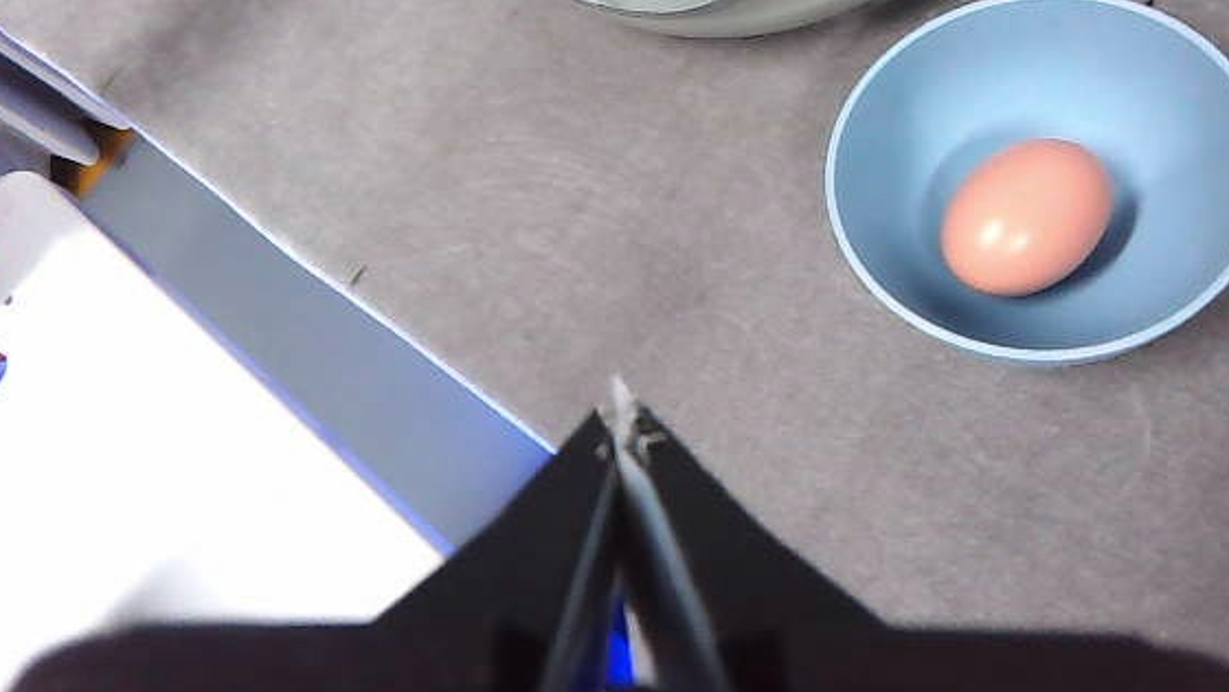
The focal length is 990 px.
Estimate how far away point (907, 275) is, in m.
0.327
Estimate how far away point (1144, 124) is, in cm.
32.1
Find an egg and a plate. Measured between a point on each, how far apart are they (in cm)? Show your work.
Egg: pixel (1025, 214), depth ≈ 30.6 cm
Plate: pixel (892, 231), depth ≈ 33.3 cm
Gap across the image ≈ 3.4 cm
Depth gap = 33.3 − 30.6 = 2.7 cm
Straight-line distance = √(gap across the image² + depth gap²) = √(3.4² + 2.7²) = 4.3 cm
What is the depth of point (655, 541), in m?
0.097
